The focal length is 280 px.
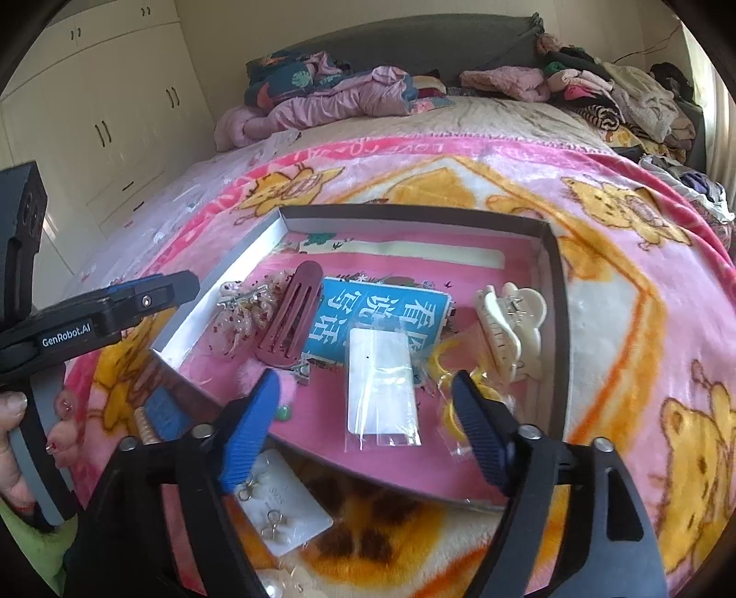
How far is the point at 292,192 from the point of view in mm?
461

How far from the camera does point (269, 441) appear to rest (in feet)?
0.53

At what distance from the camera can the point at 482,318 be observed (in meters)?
0.18

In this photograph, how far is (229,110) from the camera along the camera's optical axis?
1231 millimetres

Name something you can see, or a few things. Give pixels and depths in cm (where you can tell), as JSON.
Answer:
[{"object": "blue card", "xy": [382, 318], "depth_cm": 21.5}, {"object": "clear packet", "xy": [380, 387]}, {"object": "pink cartoon blanket", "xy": [644, 285]}, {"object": "white earring card", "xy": [285, 506], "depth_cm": 11.9}, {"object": "maroon clip", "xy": [290, 313], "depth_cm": 21.6}, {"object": "shallow tray", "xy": [414, 213], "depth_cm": 26.5}]

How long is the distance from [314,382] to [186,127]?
2874mm

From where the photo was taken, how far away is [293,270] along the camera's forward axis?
0.942 feet

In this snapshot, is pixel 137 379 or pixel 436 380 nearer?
pixel 436 380

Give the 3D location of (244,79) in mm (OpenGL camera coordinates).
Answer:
(-1067, 1971, -1743)

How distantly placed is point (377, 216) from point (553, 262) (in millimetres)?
177

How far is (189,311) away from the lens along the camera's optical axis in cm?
23.6

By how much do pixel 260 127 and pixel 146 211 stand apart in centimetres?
69.6

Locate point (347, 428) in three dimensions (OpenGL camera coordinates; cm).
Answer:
(-1.0, -7.0, -14.6)

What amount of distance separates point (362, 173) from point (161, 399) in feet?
1.44

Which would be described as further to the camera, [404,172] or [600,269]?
[404,172]

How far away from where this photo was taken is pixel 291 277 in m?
0.24

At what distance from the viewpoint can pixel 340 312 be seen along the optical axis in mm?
228

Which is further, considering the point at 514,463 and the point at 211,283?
the point at 211,283
